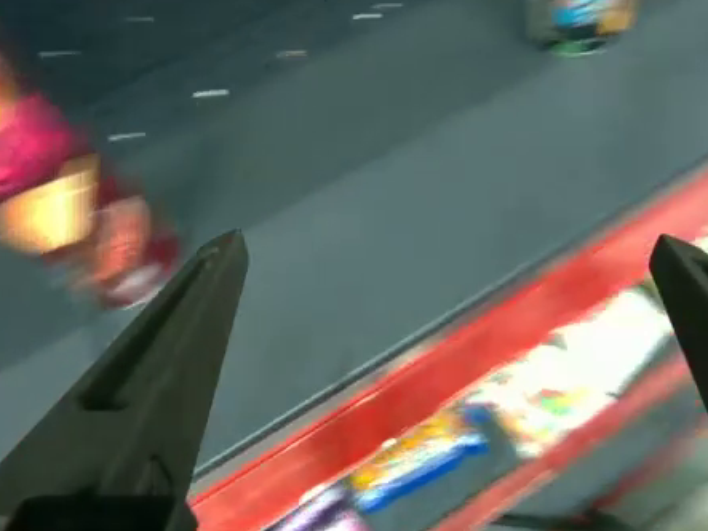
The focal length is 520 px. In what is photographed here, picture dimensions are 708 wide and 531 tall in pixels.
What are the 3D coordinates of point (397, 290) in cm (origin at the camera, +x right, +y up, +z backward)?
(2.5, -1.4, -29.1)

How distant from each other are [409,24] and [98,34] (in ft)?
0.771

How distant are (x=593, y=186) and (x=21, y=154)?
294mm

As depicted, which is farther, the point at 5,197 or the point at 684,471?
the point at 684,471

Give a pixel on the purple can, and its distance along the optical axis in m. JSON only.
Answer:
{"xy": [13, 154], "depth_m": 0.254}

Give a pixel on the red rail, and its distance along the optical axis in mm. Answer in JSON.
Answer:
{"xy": [544, 298], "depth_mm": 264}

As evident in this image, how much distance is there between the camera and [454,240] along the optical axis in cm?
30.0

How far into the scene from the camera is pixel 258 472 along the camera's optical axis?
25.8cm

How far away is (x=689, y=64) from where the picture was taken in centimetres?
32.8

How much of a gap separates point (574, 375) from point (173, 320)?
61.1 cm

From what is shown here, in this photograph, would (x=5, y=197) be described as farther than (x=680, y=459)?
No

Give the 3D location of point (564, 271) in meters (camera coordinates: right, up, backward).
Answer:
(0.113, -0.003, -0.268)

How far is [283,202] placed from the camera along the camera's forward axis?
35.8 cm

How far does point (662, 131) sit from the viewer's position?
302 mm

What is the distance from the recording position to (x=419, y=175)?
1.113 ft

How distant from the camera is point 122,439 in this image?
0.248 ft

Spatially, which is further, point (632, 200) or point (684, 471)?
point (684, 471)

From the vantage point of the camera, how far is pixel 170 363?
0.089m

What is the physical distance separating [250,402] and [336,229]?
116 millimetres
